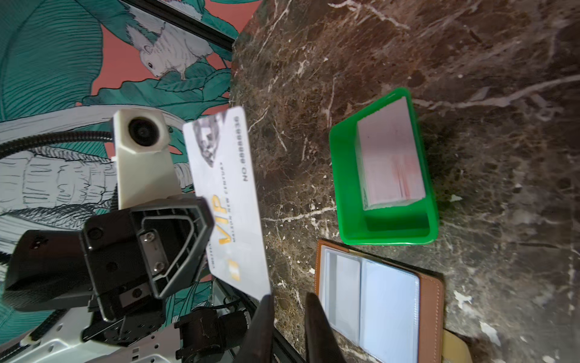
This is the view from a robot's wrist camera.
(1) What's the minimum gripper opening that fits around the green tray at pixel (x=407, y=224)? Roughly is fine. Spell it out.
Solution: ten centimetres
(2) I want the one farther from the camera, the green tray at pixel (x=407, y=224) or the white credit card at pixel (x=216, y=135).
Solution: the green tray
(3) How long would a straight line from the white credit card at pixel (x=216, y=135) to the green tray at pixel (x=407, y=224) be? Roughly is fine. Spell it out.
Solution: twenty centimetres
